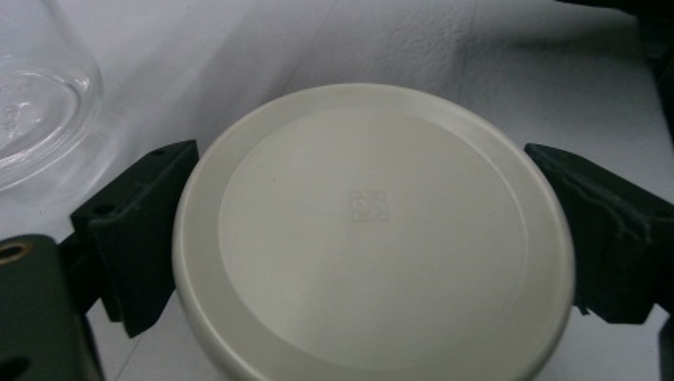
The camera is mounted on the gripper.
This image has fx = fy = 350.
So how far is the round cream lid at (374,238) from the spot at pixel (282,24) (meters)? 0.199m.
The round cream lid at (374,238) — depth (meters)? 0.071m.
The spot at pixel (547,53) or the spot at pixel (418,157), which one's closer? The spot at pixel (418,157).
am i right that the spot at pixel (512,108) is further from camera than the spot at pixel (263,151) Yes.
The spot at pixel (469,99) is how far from the camera (meters)? 0.190m.
Work out how far the spot at pixel (282,24) is from the camera's viewpoint. Measure in meters. 0.225m.
